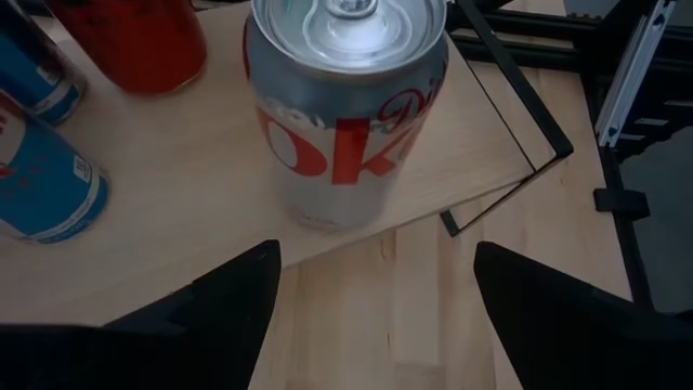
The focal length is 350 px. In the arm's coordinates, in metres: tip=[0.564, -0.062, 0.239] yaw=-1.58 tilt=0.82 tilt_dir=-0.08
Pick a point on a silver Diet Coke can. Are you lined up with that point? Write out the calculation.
Silver Diet Coke can: at (347, 103)
Going straight down, the gripper lands at: (341, 334)
Error right in the picture: about -0.013 m
Error up in the picture: about 0.032 m
Picture right, in the arm's axes = (cos(yaw), sin(yaw)) = (cos(-1.58), sin(-1.58)) = (-0.009, -1.000)
Picture up, in the arm's axes = (-sin(yaw), cos(yaw)) = (1.000, -0.009)
Move = error right * picture right + error up * picture up = -0.013 * (-0.009, -1.000) + 0.032 * (1.000, -0.009) = (0.032, 0.013) m
New position = tip + move = (0.564, -0.062) + (0.032, 0.013) = (0.596, -0.049) m
Length of the move = sqrt(0.032^2 + 0.013^2) = 0.035 m
Lined up (within 0.02 m)? 0.035 >= 0.02, so no
